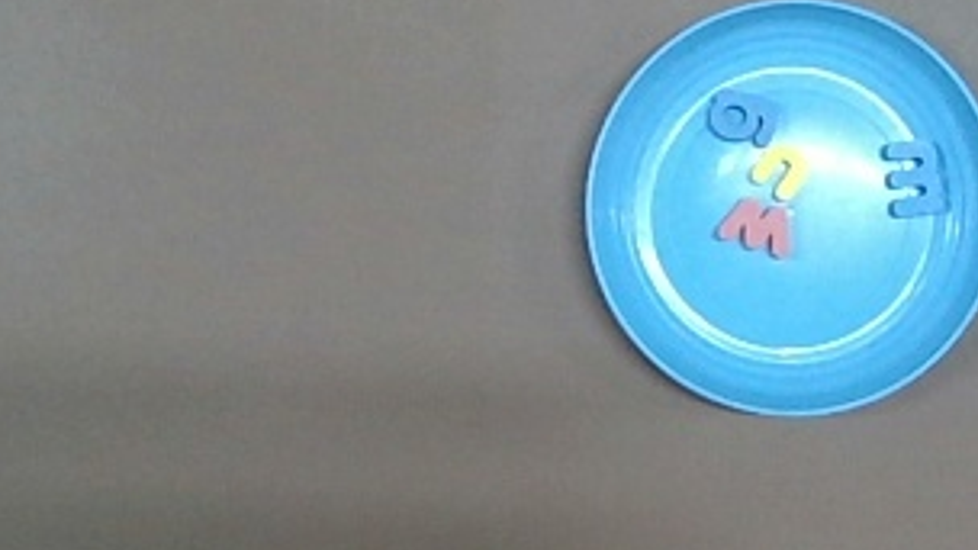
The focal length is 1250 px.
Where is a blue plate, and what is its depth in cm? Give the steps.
Position in the image: (796, 191)
Edge pixels: (794, 1), (794, 413)
Apparent span = 413 - 1 = 412 px
Physical span ≈ 19.4 cm
Distance from the camera = focal length * physical span / apparent span = 1250 * 19.4 / 412 = 58.9 cm
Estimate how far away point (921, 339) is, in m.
0.595
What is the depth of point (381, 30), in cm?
60.9
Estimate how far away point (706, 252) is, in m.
0.605
